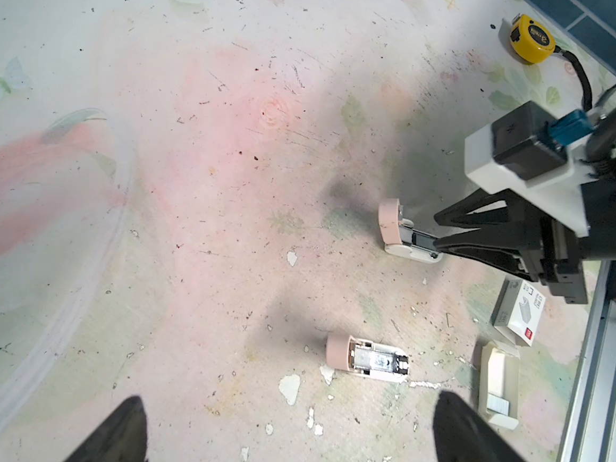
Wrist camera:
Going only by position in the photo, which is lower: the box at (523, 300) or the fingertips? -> The fingertips.
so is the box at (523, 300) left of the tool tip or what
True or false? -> False
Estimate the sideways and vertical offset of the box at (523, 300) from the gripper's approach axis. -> 0.24 meters right / 0.16 meters down.
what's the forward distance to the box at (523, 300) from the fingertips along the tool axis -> 0.21 meters forward.
